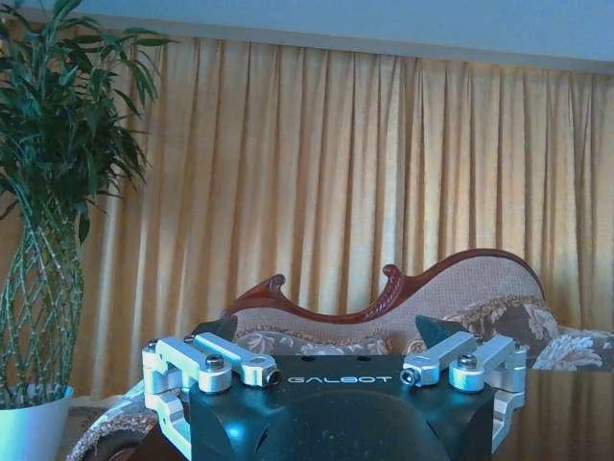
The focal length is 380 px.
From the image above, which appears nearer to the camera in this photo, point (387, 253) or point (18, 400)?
point (18, 400)

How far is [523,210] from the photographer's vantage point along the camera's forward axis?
250.7cm

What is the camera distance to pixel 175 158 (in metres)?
2.36

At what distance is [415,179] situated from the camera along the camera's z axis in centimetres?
250.1

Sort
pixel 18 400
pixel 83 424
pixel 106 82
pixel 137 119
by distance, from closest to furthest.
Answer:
pixel 18 400 → pixel 106 82 → pixel 83 424 → pixel 137 119

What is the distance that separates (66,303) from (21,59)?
105.0 cm

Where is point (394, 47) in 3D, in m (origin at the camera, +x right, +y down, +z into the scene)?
(0.547, -1.191, 2.389)

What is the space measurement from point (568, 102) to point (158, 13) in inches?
106.73

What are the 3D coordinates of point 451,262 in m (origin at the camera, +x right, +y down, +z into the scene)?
(0.730, 0.141, 1.929)

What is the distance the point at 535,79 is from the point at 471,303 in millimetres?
1803

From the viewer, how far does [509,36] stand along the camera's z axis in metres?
2.12

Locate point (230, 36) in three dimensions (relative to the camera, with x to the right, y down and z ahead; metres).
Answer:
(-0.493, -1.251, 2.374)

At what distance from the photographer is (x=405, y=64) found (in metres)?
2.51

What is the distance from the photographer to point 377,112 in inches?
97.13

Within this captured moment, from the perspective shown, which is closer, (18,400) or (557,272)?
(18,400)

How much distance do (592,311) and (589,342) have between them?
1463mm

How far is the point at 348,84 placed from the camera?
2.48 meters

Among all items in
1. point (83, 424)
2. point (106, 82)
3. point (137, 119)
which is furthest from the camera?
point (137, 119)

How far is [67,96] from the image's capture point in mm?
1584

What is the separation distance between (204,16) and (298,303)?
1760mm

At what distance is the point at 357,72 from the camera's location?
8.147ft

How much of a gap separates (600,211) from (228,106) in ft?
8.53
